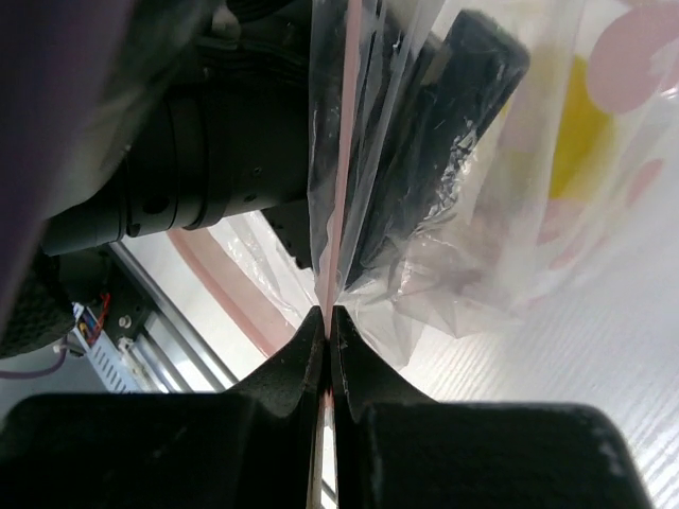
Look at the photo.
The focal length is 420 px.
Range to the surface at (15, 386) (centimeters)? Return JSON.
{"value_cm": 53.9}
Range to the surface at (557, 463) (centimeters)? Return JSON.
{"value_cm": 3.1}
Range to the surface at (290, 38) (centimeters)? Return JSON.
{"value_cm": 12.0}
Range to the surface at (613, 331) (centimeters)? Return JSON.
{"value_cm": 24.0}
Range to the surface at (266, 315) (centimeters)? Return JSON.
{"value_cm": 37.3}
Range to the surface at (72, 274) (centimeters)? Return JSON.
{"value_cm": 45.5}
